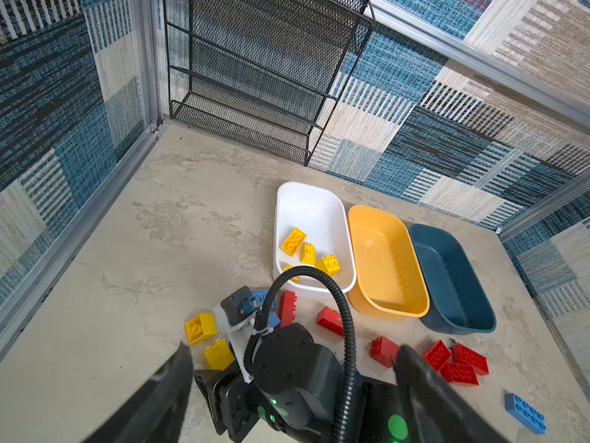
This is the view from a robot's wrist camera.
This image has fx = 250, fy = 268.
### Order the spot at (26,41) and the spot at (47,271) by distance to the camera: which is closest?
the spot at (26,41)

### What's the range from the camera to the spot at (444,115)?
~0.624 meters

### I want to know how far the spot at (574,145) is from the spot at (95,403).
~1.116 meters

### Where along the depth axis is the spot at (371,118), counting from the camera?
~0.649 meters

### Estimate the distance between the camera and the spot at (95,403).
~0.317 meters

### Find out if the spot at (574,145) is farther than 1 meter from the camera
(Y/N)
N

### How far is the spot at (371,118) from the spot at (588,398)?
~0.813 meters

